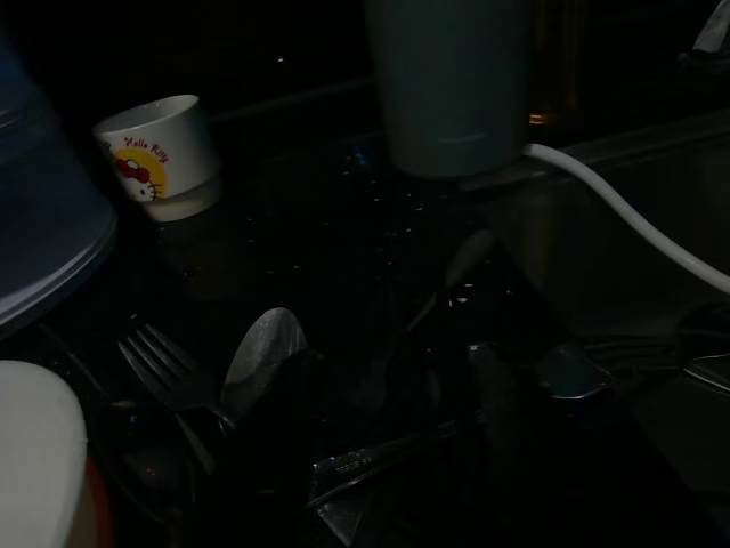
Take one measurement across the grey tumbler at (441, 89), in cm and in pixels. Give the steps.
True span: about 10.8 cm
Opposite edges: (379, 89), (527, 89)
Span in pixels = 527 - 379 = 148 px
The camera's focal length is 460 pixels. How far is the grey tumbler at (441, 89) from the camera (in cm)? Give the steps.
Depth = focal length * true span / span in pixels = 460 * 10.8 / 148 = 33.6 cm
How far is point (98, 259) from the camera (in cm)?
35.3
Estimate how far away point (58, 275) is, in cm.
32.4
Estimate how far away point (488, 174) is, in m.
0.374
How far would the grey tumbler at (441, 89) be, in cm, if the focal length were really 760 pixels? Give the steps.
Depth = focal length * true span / span in pixels = 760 * 10.8 / 148 = 55.5 cm
